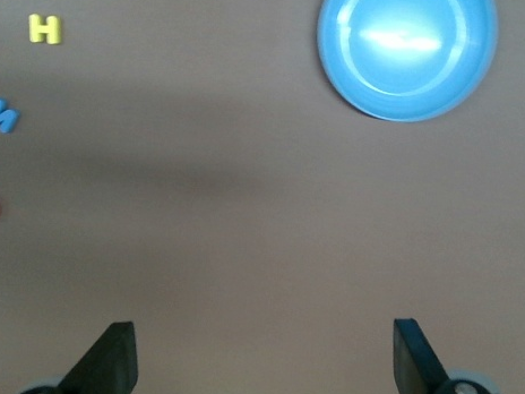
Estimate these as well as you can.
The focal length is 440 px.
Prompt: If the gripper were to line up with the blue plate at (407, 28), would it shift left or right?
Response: right

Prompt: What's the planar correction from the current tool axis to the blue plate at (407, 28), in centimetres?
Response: 14.7 right, 17.8 up

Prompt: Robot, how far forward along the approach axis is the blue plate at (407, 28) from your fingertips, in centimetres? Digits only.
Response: 36.7

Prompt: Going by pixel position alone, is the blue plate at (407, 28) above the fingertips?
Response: yes

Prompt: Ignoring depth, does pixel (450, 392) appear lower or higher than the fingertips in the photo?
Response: lower

